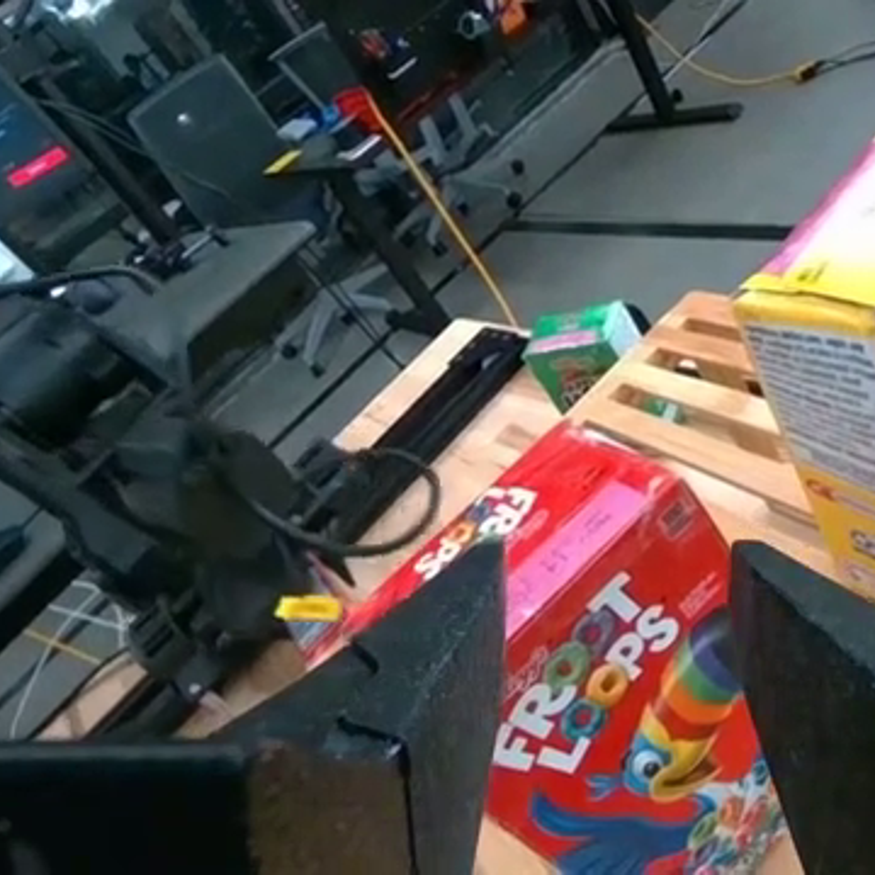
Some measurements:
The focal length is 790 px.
Horizontally speaking, does the red box near (630, 791) need to move left or right to be in the middle of the image? Format: JSON
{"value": "left"}
would the gripper's fingertips end up beyond the red box near (630, 791) after going 1.6 cm forward? Format: JSON
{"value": false}
